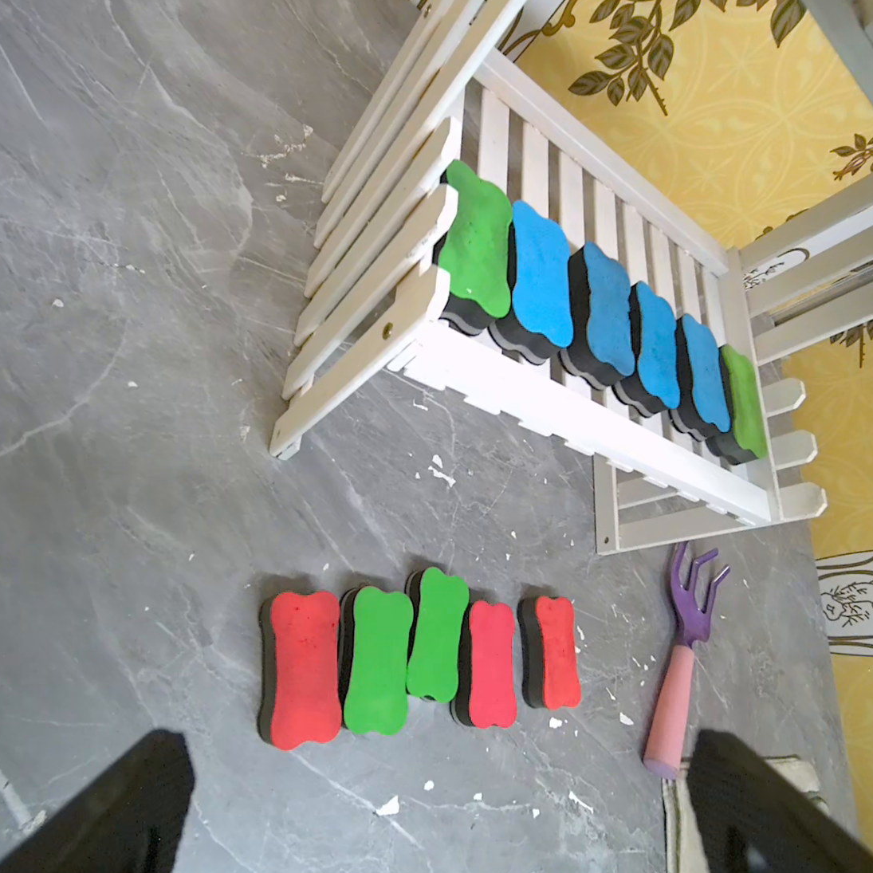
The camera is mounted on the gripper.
* **the pink handle depth along approach from the gripper tips:** 0.230 metres
* **gripper lateral delta to the red eraser at <303, 707>:** Left 0.064 metres
* **lateral move to align with the pink handle:** Right 0.191 metres
* **gripper approach offset of the red eraser at <303, 707>:** 0.125 metres
